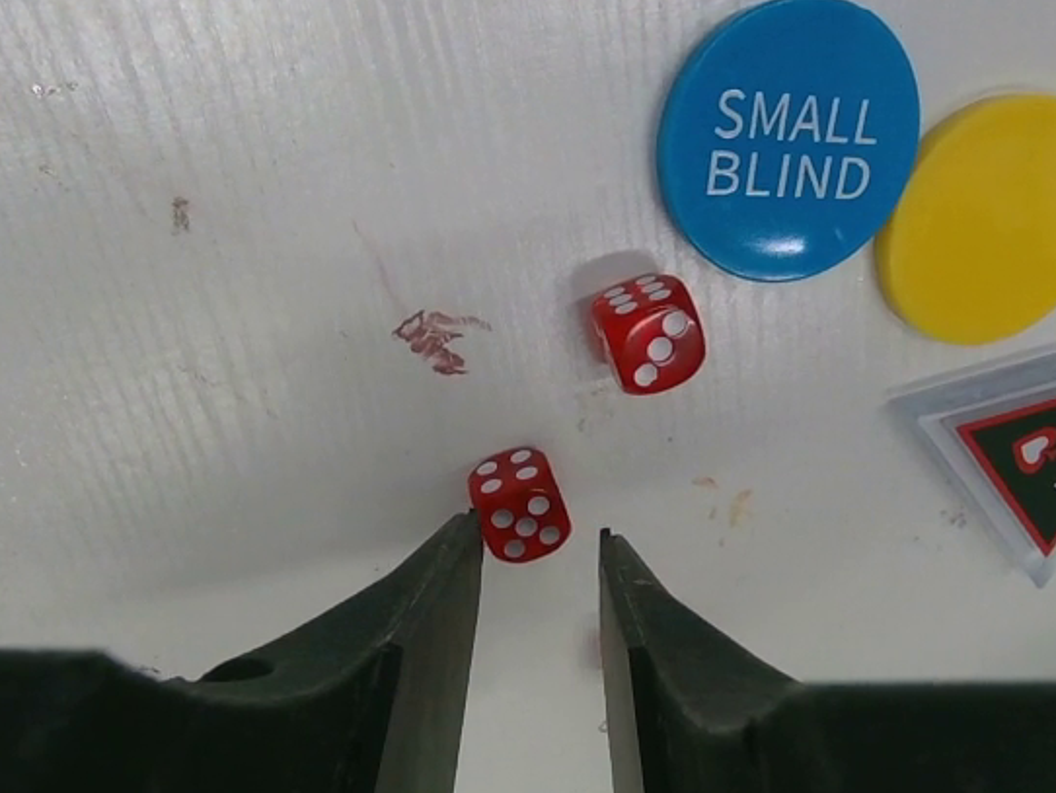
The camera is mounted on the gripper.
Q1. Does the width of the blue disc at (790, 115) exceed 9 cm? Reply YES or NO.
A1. NO

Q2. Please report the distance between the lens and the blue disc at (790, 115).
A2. 13.7 cm, roughly.

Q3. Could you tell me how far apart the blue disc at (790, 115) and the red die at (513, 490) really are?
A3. Straight line: 8.7 cm.

